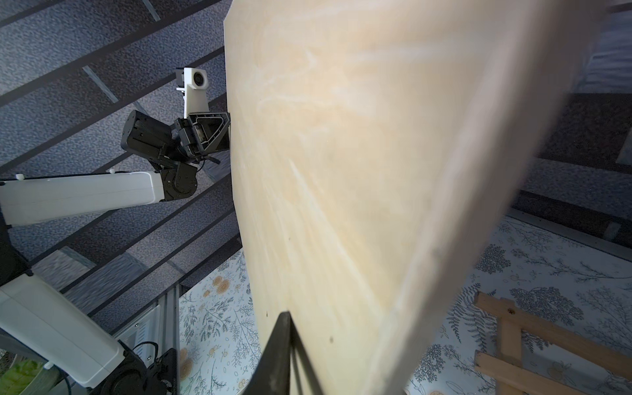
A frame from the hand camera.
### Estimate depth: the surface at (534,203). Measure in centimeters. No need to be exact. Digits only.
42

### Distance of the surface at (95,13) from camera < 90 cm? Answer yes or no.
yes

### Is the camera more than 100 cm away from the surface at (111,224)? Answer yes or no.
no

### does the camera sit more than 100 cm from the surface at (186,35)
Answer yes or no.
no

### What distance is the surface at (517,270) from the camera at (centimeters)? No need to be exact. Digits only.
36

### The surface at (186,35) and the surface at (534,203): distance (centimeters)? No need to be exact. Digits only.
80

